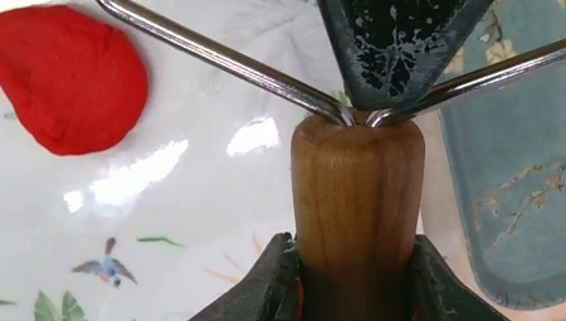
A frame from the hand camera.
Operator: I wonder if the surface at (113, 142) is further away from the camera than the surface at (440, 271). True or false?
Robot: true
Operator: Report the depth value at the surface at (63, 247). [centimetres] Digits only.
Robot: 31.5
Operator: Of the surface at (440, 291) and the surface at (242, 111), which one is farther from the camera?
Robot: surface at (242, 111)
